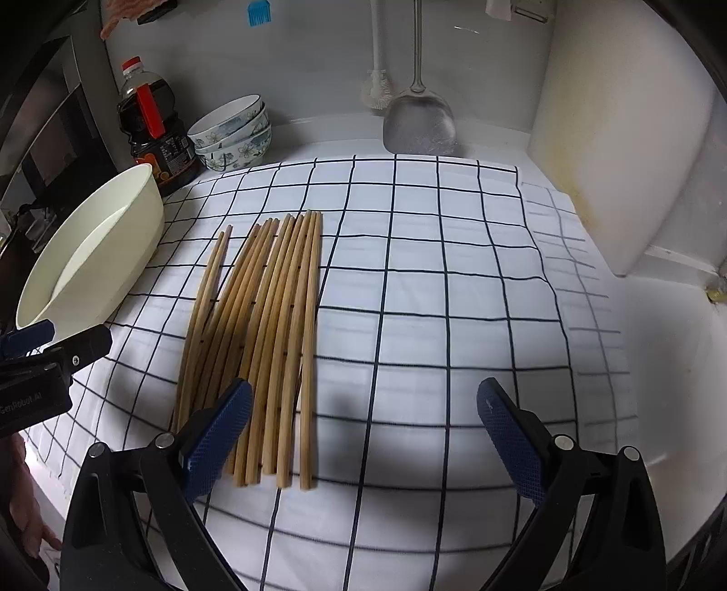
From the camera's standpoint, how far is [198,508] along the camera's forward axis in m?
0.12

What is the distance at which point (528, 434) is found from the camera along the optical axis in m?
0.07

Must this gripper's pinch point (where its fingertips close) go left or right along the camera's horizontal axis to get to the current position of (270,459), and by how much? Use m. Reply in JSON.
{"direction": "left", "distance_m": 0.057}

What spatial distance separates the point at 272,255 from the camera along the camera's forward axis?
0.767ft

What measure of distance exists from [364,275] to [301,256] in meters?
0.06

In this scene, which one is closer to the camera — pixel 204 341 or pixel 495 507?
pixel 495 507

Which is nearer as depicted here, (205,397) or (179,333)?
(205,397)

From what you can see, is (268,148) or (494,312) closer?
(494,312)

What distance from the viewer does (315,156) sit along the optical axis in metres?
0.36

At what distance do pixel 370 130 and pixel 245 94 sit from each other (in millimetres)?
214

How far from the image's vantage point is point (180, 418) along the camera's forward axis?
0.503ft

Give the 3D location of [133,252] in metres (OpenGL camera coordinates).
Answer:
(-0.241, 0.060, -0.212)

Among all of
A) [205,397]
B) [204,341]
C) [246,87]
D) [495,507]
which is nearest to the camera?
[495,507]

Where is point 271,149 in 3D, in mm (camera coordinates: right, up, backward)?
(-153, 263, -386)

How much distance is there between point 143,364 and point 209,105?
416 millimetres

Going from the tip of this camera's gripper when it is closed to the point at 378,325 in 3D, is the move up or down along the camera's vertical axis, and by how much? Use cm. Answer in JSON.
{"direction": "up", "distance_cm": 2.6}

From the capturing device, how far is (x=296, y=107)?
1.118ft

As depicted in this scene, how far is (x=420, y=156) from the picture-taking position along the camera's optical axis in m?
0.28

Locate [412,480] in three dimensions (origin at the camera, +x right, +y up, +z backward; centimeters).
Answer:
(2.6, -9.6, -13.6)

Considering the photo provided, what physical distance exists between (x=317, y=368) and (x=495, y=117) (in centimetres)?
43.5

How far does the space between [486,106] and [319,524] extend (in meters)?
0.52

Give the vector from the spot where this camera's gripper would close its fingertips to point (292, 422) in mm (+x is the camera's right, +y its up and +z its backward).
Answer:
(-46, -32, -29)

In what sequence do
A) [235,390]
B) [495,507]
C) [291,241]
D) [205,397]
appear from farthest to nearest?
[291,241] → [205,397] → [495,507] → [235,390]

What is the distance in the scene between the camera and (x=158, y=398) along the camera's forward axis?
0.17m

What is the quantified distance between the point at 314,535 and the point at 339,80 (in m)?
0.50

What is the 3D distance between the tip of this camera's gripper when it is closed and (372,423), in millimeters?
42

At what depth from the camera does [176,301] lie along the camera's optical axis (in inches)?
8.59
